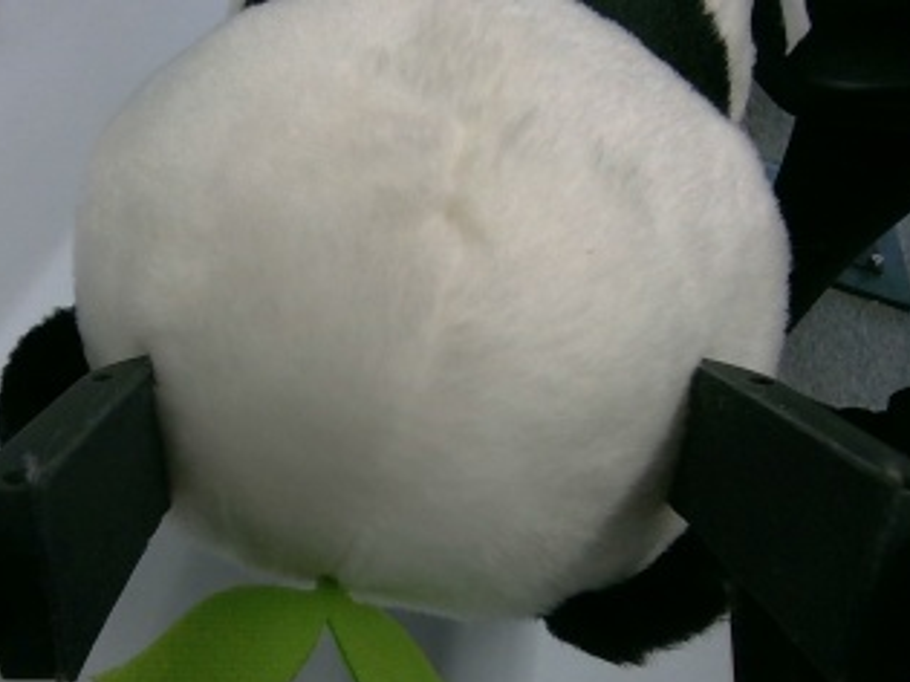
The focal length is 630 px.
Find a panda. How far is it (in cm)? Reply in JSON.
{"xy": [429, 238], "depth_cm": 8.0}
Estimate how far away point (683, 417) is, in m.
0.09
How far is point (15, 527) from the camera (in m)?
0.06
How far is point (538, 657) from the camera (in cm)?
16.3
